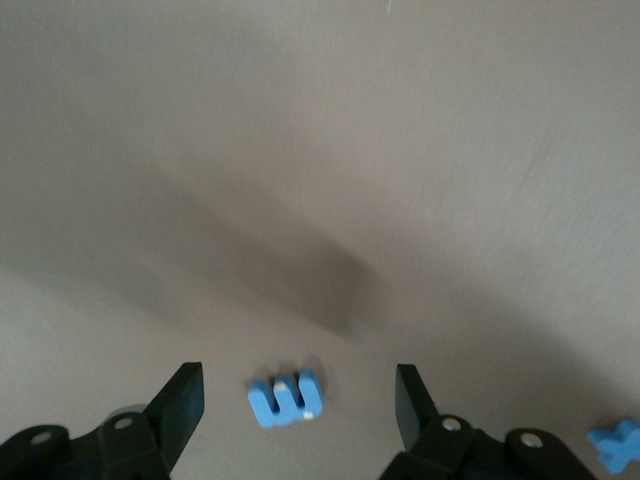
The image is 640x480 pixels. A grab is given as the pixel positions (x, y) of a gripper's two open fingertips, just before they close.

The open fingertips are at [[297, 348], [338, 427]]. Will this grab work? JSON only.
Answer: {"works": false, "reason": "slips"}

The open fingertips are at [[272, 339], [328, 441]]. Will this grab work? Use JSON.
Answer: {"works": true}

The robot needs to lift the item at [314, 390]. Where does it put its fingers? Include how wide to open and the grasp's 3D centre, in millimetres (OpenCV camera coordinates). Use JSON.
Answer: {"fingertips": [[217, 409], [362, 383]], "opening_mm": 79, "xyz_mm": [-18, 80, 202]}

